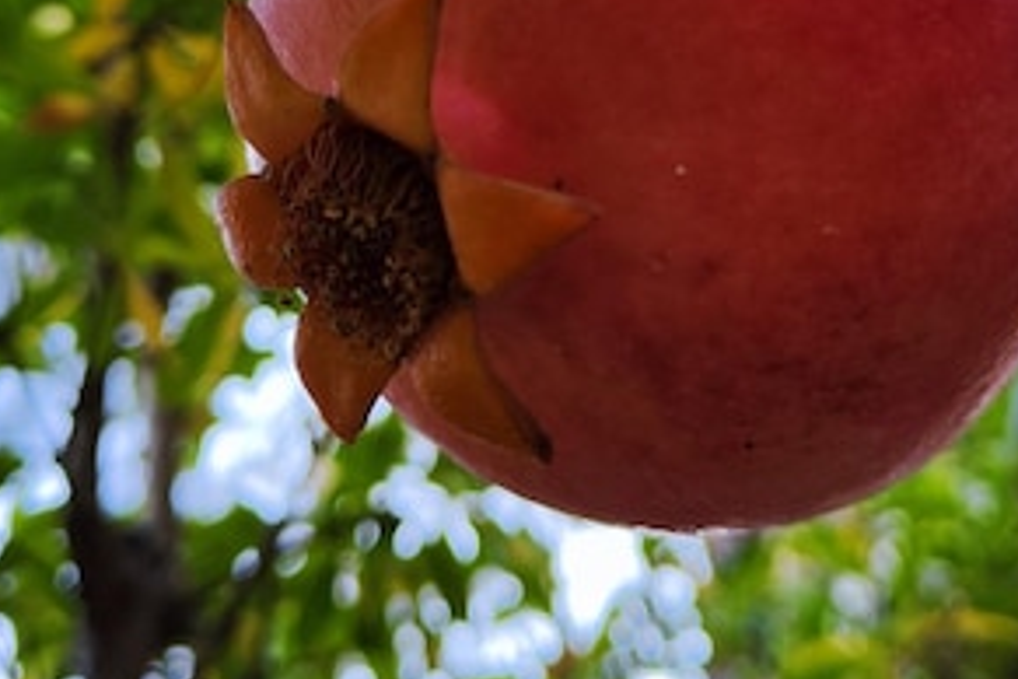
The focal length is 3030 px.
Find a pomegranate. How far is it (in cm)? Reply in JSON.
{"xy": [676, 99], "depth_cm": 28.3}
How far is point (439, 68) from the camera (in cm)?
29.0
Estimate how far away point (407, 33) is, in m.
0.282
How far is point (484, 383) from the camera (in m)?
0.288
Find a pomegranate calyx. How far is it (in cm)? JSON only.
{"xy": [383, 222], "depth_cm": 29.5}
